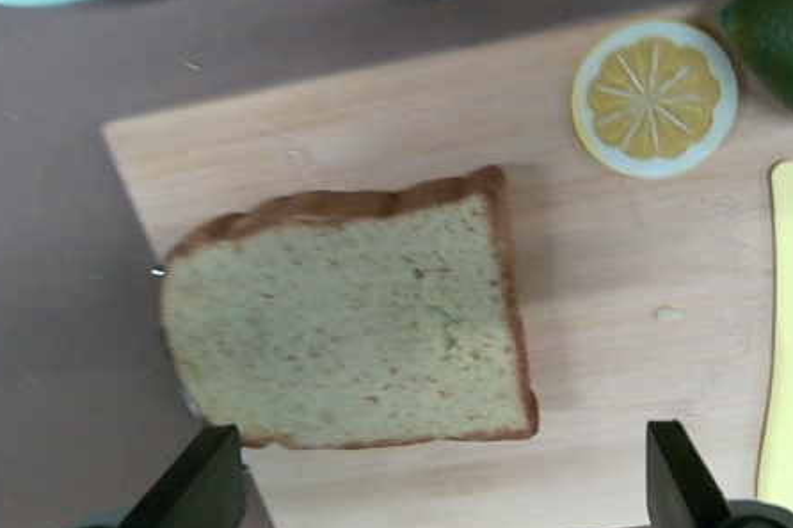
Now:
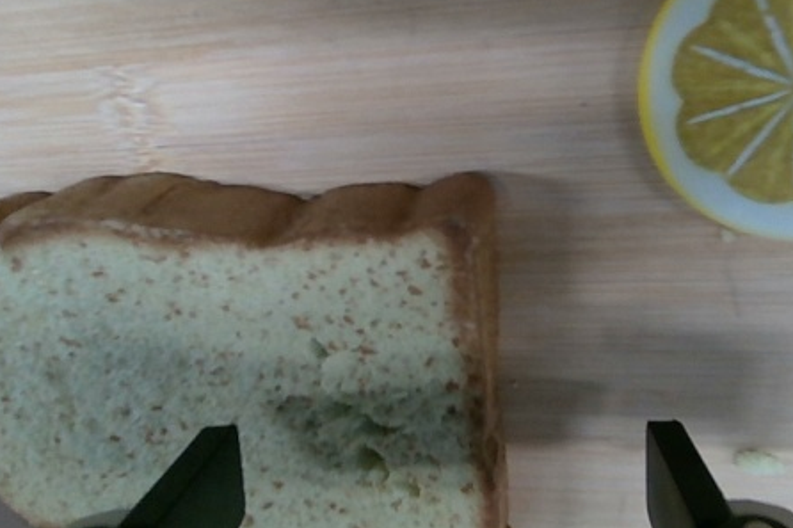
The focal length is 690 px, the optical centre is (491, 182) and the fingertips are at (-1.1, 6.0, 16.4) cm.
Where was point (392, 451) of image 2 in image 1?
[462, 332]
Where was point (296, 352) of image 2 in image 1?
[404, 278]
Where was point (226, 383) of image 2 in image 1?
[364, 305]
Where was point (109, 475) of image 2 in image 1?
[285, 385]
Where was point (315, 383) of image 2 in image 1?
[416, 295]
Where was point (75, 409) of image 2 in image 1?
[266, 342]
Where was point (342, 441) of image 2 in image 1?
[433, 331]
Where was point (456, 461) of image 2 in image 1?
[499, 331]
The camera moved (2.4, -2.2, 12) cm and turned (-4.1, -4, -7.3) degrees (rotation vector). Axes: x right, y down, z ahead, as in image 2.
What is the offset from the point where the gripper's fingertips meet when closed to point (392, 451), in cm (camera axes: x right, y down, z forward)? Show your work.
In image 1: (462, 332)
Lens distortion: small
With the camera's turn undone = (462, 332) rotated by (4.1, 4, 7.3) degrees = (495, 279)
Disparity in y = 279 − 451 = -172 px
Pixels from centre = 279 − 182 = 97 px
Depth = (focal length × move down − pixels from centre × move ahead) ÷ disparity = (690 × (-2.2) − 97 × 12) ÷ (-172) = (-1518 − 1164) ÷ (-172) = -2682 ÷ (-172) = 15.6 cm
Right of the camera = (x − centre x) × depth ÷ focal length = (392 − 491) × 15.6 ÷ 690 = -2.2 cm
Down from the camera = (y − centre y) × depth ÷ focal length = (451 − 182) × 15.6 ÷ 690 = 6.1 cm
From the fingertips = (right, down, depth) − fingertips = (-2.2, 6.1, 15.6) − (-1.1, 6.0, 16.4) = (-1.1, 0.1, -0.8) cm
Would the fingertips close on that exact spot? yes
